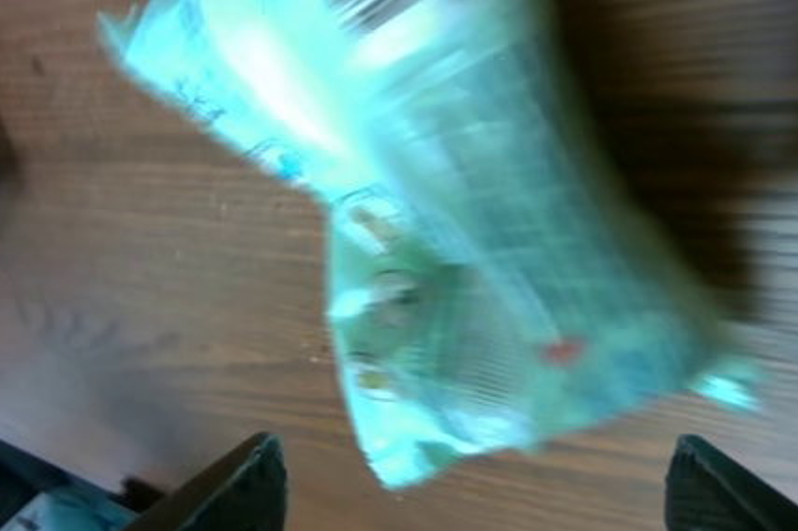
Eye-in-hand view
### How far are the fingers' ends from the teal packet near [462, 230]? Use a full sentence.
The gap from the gripper tips to the teal packet near [462, 230] is around 1.5in.

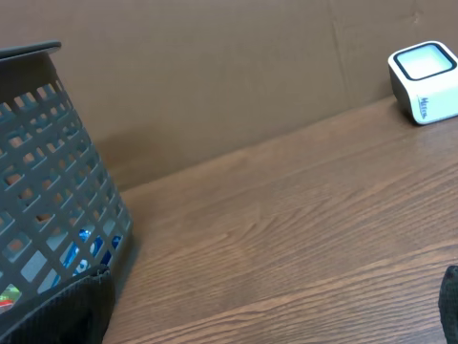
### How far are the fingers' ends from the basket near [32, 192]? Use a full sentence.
The gap from the gripper tips to the basket near [32, 192] is around 11.1in.

